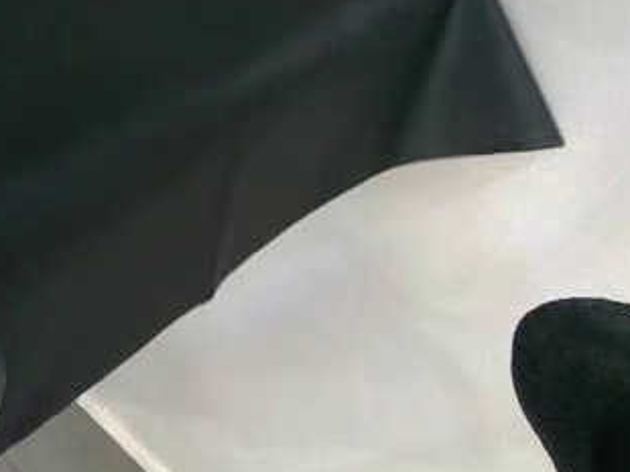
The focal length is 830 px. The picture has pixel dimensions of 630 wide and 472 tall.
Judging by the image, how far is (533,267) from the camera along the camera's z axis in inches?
19.16

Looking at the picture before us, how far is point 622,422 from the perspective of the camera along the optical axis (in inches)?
3.31

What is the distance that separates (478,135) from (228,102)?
17.8cm

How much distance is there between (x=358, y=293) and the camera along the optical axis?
560 mm

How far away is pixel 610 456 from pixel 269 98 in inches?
11.47

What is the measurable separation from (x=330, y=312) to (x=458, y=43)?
0.218 meters

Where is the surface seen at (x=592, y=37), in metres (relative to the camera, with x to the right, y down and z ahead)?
(0.133, -0.096, 0.419)

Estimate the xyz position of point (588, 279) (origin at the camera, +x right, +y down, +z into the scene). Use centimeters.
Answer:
(14.9, 2.4, 47.3)

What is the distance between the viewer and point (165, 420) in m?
0.769

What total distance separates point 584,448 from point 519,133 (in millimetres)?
385

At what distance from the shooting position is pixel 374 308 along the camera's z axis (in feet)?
1.835

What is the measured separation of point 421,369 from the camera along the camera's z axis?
563 millimetres

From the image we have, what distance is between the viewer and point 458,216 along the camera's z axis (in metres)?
0.497

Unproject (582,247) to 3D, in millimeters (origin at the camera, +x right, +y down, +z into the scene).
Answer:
(143, 6, 467)

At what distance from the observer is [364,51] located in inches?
15.62

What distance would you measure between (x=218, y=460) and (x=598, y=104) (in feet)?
1.602

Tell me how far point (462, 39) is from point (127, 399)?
0.504 m

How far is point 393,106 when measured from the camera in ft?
1.458
